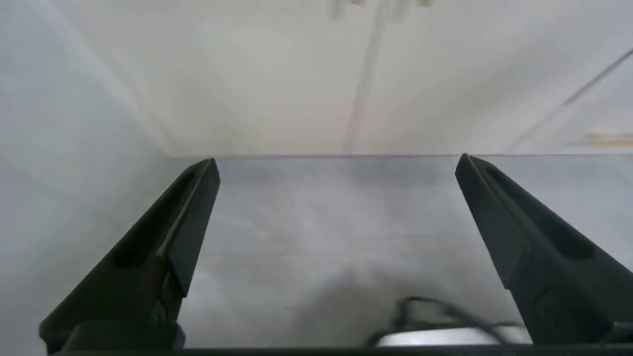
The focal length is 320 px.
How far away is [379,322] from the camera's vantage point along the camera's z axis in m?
0.74

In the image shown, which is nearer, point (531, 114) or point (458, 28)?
point (458, 28)

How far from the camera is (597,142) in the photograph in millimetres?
670

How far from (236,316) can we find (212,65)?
0.55 m

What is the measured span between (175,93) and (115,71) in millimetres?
83

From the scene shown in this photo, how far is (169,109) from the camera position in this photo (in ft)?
1.77

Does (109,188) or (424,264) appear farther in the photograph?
(424,264)

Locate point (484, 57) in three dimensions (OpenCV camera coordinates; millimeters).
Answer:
(226, -167, 433)

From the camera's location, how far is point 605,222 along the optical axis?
33.19 inches

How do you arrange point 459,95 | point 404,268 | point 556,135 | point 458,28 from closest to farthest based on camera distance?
point 458,28 < point 459,95 < point 556,135 < point 404,268

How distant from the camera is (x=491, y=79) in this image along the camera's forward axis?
1.563 ft

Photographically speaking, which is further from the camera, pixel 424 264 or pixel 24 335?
pixel 424 264

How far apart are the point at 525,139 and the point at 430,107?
26.5 cm

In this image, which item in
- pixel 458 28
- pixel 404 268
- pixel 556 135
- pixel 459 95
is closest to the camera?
pixel 458 28

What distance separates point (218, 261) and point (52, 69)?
1.598ft

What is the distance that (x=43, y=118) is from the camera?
0.41m

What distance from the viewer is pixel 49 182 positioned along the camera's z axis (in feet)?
1.40

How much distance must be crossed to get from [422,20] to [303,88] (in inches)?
7.41

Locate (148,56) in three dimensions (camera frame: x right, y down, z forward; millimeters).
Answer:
(-223, -167, 431)

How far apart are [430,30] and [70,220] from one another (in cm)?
55.5

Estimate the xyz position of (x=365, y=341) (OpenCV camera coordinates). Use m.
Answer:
(0.115, 0.367, 0.743)

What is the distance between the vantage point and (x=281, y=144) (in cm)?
64.5

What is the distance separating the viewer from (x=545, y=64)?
0.45 meters
